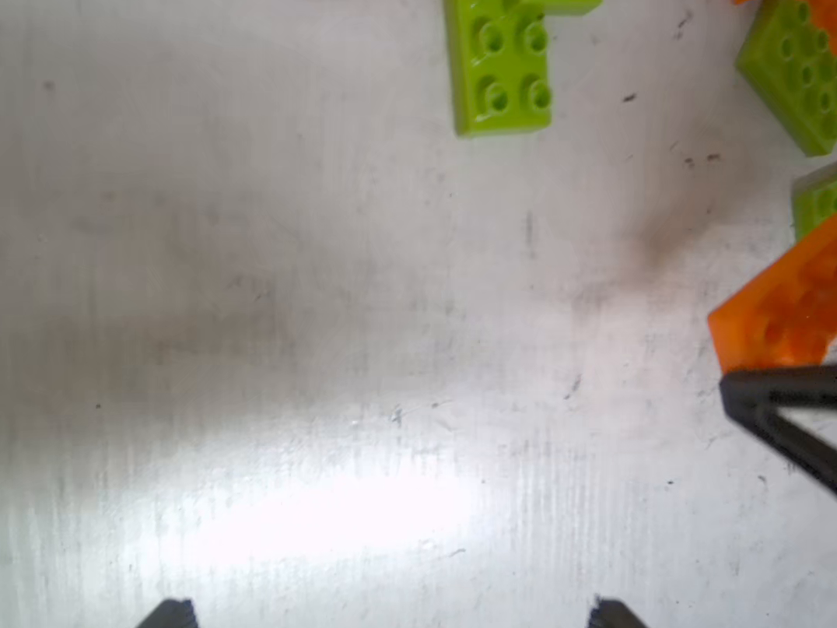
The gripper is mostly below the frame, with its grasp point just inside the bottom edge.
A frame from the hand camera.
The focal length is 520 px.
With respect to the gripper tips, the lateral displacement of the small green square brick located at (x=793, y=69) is 16.4 centimetres right.
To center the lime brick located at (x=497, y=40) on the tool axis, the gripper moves 3.2 centimetres right and 9.1 centimetres up.
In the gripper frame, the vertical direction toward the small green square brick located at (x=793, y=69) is up.
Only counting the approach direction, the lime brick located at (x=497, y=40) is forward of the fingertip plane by 11.8 centimetres.
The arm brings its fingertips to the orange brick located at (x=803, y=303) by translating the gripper 14.0 centimetres right, 1.6 centimetres up and 10.0 centimetres forward.
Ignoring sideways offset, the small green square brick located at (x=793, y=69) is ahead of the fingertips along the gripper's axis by 17.3 centimetres.
